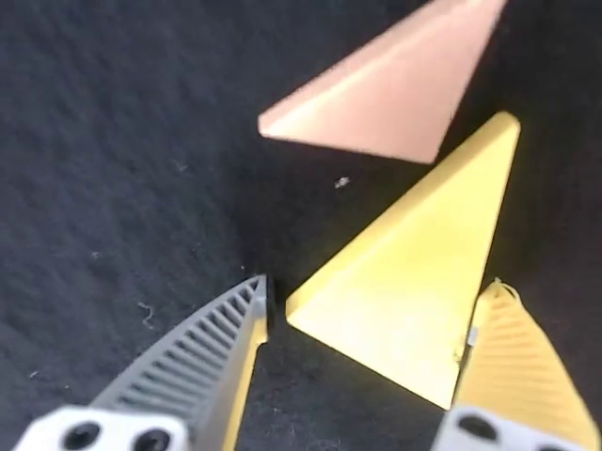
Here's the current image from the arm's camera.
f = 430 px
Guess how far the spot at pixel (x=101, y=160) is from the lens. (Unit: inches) Roughly 3.4in.
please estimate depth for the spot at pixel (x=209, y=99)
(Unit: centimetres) 8.0cm or so.
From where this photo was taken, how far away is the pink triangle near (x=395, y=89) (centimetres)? Approximately 8.1cm.
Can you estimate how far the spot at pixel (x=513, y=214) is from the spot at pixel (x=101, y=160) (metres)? I get 0.092m.
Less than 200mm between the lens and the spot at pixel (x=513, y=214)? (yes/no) Yes
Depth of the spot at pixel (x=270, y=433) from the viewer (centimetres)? That's 15.1cm.
